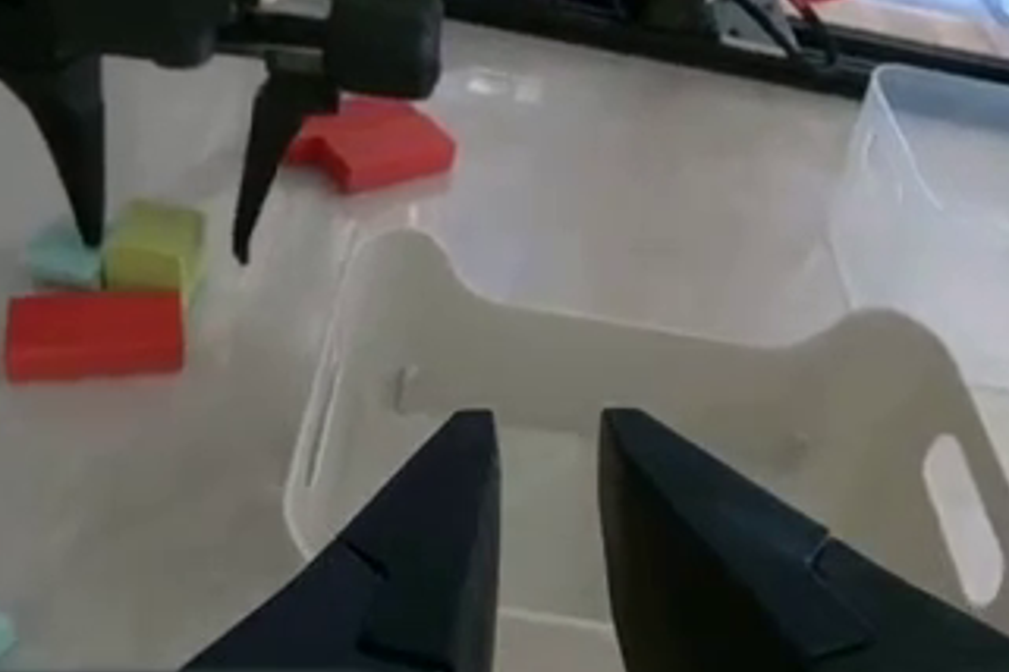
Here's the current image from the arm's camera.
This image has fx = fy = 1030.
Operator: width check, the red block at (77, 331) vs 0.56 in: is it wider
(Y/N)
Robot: Y
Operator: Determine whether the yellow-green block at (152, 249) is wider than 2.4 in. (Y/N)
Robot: N
